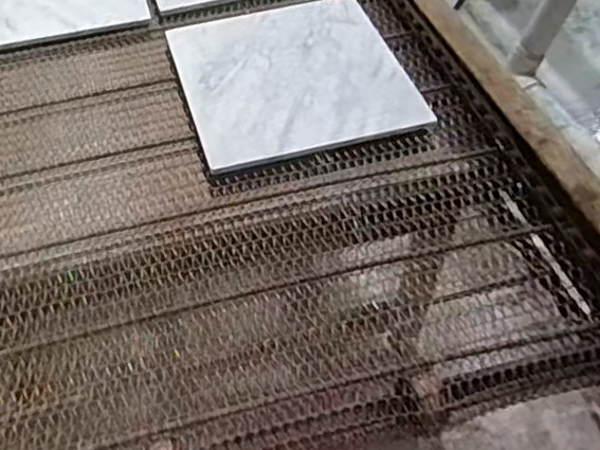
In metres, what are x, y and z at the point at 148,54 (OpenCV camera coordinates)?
(-0.227, -0.255, 0.973)

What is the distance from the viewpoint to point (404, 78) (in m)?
0.942

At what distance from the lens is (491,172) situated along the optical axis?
0.857 m

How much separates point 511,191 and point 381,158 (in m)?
0.156

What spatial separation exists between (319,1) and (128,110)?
0.355 meters

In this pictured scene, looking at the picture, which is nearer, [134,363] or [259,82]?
[134,363]

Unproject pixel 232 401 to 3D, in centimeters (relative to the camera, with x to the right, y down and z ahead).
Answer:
(-6.9, 17.2, 66.2)

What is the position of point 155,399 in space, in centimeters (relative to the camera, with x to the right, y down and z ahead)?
(-14.4, 17.2, 65.5)

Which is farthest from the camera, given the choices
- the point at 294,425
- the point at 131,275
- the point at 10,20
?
the point at 10,20

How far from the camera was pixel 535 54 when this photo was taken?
72.72 inches

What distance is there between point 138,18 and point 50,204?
1.228 ft

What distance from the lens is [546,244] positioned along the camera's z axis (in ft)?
2.622

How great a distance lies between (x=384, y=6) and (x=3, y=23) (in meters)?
0.593

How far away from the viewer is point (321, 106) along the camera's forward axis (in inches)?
35.49

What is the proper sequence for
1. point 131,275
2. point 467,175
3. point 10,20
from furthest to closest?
1. point 10,20
2. point 467,175
3. point 131,275

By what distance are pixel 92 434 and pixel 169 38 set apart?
601 millimetres

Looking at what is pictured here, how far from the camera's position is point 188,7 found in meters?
1.041

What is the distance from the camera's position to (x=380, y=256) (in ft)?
2.563

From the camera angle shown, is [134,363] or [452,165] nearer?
[134,363]

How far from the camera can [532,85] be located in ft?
6.015

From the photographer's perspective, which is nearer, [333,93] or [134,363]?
[134,363]

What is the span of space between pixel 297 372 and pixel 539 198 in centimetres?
36.2

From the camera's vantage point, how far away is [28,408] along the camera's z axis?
641 mm
